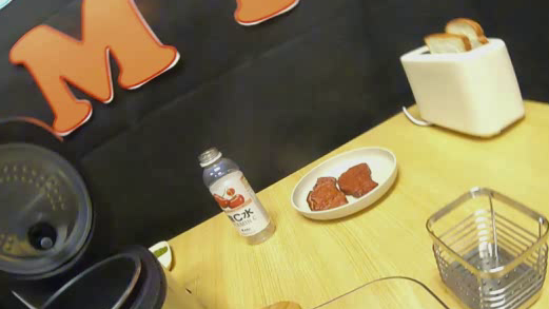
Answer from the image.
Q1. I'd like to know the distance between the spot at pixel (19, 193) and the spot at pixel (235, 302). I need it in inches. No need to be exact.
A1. 14 inches

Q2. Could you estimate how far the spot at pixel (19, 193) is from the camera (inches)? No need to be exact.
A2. 14 inches

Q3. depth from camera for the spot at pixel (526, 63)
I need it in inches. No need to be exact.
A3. 29 inches

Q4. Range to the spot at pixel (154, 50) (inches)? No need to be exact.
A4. 28 inches

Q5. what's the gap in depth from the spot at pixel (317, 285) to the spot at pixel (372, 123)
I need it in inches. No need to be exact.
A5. 17 inches

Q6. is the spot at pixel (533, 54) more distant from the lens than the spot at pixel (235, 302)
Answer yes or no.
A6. yes

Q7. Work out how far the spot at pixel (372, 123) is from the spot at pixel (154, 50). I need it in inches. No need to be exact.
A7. 23 inches

